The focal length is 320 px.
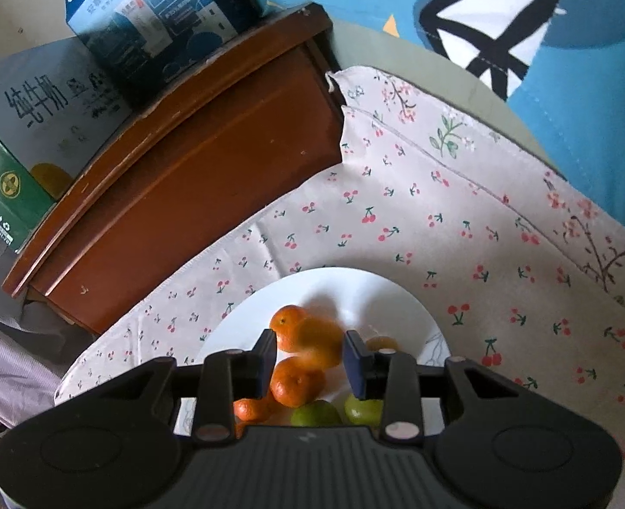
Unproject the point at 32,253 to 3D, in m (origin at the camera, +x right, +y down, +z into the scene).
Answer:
(-0.312, -0.003, 0.258)

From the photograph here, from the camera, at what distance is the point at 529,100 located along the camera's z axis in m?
0.094

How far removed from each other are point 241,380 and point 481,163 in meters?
0.159

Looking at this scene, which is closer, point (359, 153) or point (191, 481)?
point (191, 481)

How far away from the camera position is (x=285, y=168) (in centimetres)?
32.9

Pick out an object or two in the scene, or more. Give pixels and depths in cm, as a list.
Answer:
- blue box (159, 17): 33.5 cm
- blurred orange (320, 342): 19.5 cm

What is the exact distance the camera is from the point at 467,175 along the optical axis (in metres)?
0.177

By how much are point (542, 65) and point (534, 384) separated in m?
0.153

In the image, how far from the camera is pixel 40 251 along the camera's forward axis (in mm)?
261

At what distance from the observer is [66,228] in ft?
0.857

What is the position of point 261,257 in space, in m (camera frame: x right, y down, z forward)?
(-0.049, 0.003, 0.306)

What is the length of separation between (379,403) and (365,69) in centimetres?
23.3

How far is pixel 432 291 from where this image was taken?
0.205 m

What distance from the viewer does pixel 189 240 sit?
1.128 ft

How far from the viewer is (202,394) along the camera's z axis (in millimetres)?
68

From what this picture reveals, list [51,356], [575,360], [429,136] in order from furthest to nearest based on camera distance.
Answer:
1. [51,356]
2. [429,136]
3. [575,360]

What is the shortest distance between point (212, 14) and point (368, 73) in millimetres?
287

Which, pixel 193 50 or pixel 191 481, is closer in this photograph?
pixel 191 481
